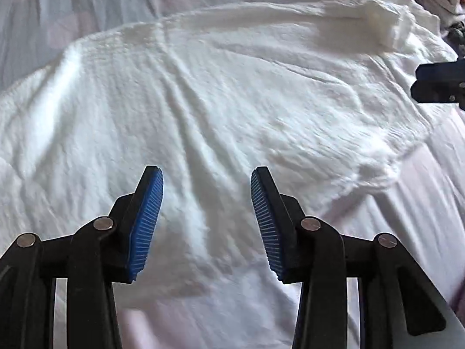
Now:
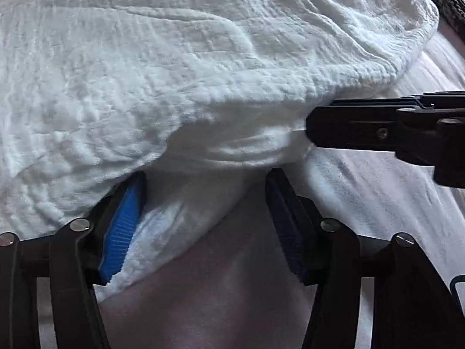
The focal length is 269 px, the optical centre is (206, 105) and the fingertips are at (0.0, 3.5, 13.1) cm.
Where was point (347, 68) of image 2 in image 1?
[409, 125]
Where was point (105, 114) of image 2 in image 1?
[301, 141]
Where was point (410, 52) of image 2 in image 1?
[443, 113]
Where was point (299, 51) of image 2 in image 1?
[385, 111]
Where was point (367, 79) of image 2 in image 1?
[417, 135]
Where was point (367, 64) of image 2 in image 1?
[418, 123]
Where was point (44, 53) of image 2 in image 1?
[237, 92]
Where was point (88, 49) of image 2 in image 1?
[271, 96]
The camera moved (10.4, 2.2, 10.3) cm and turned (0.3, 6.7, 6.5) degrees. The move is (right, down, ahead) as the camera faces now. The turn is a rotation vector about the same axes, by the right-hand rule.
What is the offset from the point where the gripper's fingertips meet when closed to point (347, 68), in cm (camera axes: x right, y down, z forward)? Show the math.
Same point in image 1: (409, 125)
Lens distortion: too large to triangulate
Depth ≈ 13.7 cm
Right of the camera ≈ 8.1 cm
Down from the camera ≈ -2.1 cm
From the fingertips = (right, down, depth) − fingertips = (8.1, -2.1, 13.7) − (0.0, 3.5, 13.1) = (8.1, -5.6, 0.6) cm
Between the fingers? no
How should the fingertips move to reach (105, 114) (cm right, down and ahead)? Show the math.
Same point in image 1: (301, 141)
Lens distortion: too large to triangulate
Depth ≈ 12.6 cm
Right of the camera ≈ -5.0 cm
Down from the camera ≈ 0.5 cm
From the fingertips = (right, down, depth) − fingertips = (-5.0, 0.5, 12.6) − (0.0, 3.5, 13.1) = (-5.0, -3.0, -0.5) cm
Between the fingers? no
